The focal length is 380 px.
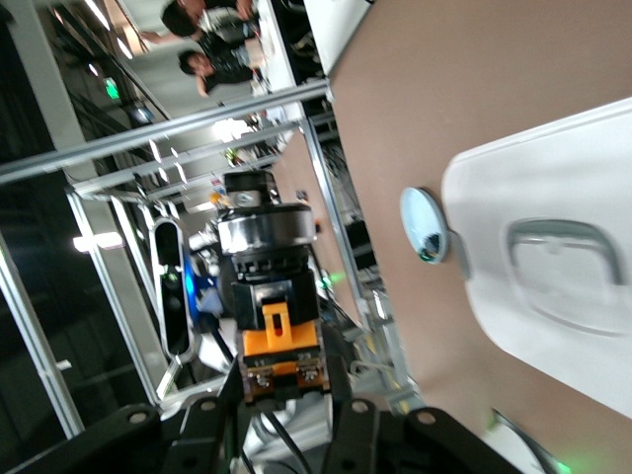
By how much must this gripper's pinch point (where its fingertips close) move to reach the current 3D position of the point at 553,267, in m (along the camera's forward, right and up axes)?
(0.160, 0.212, 0.035)

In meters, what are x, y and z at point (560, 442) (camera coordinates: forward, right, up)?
(0.665, 0.425, -0.359)

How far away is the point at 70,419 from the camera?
1.236 m

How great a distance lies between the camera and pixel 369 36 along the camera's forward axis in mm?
872

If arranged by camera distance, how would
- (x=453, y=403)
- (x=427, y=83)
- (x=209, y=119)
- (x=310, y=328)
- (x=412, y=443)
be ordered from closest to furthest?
1. (x=412, y=443)
2. (x=310, y=328)
3. (x=427, y=83)
4. (x=453, y=403)
5. (x=209, y=119)

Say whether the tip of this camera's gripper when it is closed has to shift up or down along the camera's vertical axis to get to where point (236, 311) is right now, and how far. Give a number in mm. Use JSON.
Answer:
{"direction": "up", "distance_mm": 34}

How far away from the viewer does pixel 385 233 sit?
122.0 cm

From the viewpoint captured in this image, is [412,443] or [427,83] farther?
[427,83]

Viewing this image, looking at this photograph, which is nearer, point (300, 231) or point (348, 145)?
point (300, 231)

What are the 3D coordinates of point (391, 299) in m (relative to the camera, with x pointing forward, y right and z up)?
(1.401, 0.267, -0.224)

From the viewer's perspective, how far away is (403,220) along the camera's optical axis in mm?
1045

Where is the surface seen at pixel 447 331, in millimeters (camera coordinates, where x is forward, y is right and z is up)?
(987, 335, -240)

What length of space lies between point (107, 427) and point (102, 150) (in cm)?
131.9

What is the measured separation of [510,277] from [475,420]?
78.7cm

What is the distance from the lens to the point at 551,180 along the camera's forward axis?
298 mm

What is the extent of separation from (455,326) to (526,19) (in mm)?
678

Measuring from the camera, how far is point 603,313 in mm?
289

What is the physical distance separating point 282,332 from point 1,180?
1466 mm

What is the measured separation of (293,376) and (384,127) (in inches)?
35.82

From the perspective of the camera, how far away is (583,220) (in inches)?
11.08

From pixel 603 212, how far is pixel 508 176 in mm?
93

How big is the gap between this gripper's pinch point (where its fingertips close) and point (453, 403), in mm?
1121

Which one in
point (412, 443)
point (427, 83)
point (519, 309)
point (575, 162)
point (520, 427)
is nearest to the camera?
point (412, 443)

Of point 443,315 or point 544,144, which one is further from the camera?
point 443,315

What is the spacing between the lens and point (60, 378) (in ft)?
4.046

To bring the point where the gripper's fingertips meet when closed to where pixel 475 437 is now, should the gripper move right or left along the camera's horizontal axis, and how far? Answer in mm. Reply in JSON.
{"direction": "right", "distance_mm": 52}

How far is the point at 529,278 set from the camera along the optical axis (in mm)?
358
